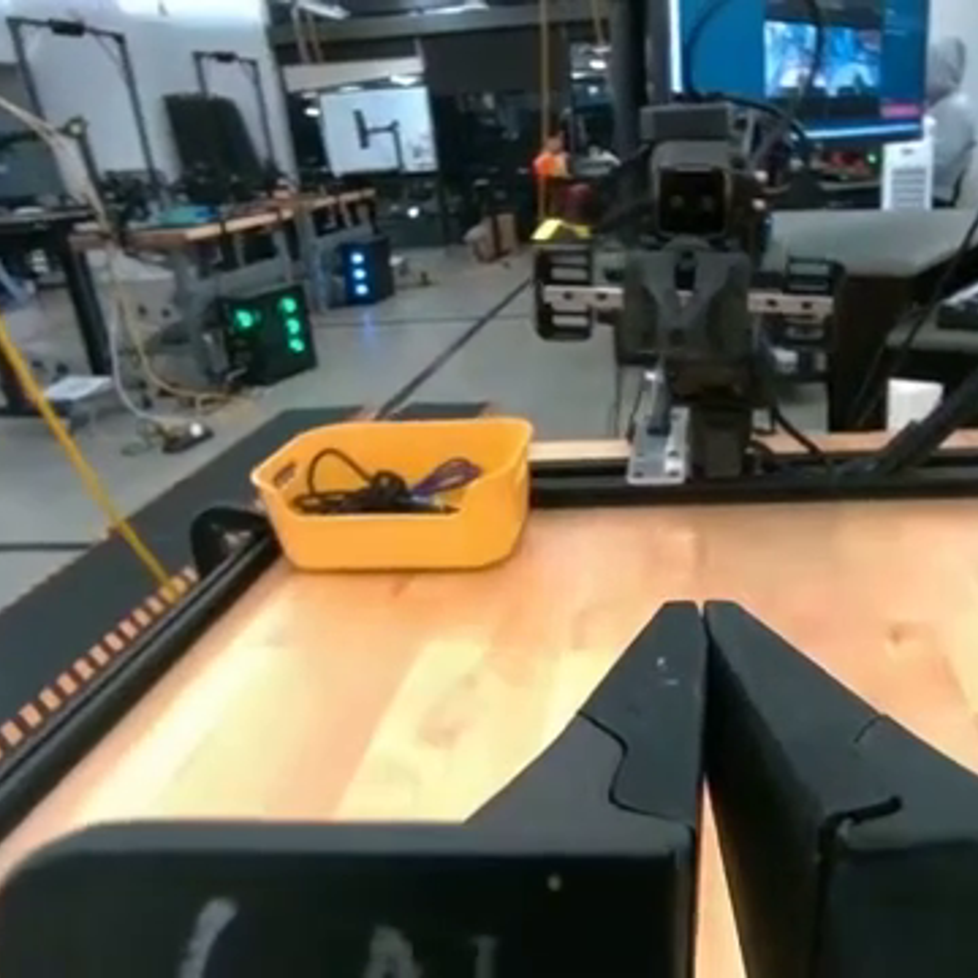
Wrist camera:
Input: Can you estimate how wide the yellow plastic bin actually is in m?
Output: 0.198
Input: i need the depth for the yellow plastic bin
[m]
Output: 0.654
